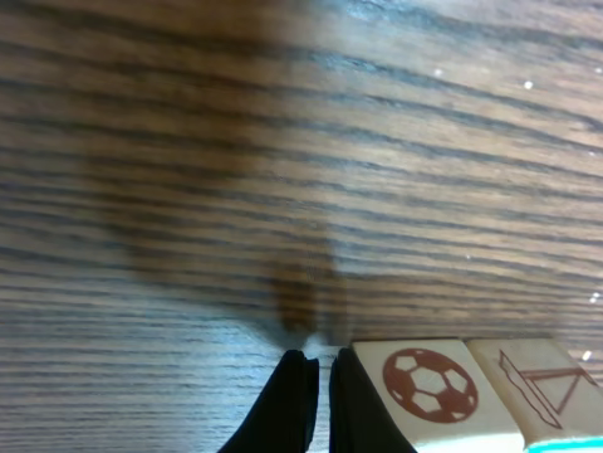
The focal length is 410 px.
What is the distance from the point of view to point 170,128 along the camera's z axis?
7.3cm

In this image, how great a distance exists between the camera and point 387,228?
0.09 metres

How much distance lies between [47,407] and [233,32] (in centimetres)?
9.7

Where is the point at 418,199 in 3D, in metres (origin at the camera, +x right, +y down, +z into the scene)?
(0.025, -0.006, 0.086)

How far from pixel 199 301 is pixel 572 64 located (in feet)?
0.29

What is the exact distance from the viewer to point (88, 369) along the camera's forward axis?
0.10m

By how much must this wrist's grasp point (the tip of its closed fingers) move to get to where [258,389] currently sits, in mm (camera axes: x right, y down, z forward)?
(-12, 8, 11)

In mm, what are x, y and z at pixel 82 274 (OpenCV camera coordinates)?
(-45, 10, 84)

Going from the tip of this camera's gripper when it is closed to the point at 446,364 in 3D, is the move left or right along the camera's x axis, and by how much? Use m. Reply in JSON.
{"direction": "right", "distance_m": 0.034}

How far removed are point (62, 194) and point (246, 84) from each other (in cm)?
4.0

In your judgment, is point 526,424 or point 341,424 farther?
point 526,424

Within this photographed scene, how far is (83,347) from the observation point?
0.304ft

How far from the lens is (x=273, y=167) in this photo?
7.9cm

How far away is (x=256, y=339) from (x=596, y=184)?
0.09 metres

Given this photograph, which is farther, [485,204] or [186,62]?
[485,204]

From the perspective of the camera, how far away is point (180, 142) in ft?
0.24

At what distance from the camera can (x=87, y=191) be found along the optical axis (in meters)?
0.08

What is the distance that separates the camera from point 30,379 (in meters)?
0.10

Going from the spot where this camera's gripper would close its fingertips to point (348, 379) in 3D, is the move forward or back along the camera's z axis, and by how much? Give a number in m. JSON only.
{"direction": "back", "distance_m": 0.021}

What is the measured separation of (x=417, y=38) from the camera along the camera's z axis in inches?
2.78

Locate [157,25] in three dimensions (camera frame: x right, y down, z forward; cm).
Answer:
(-2.3, -3.2, 6.5)

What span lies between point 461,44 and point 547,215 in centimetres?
4.5

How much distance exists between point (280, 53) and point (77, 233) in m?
0.05

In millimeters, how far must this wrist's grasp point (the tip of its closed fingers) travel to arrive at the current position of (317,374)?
9
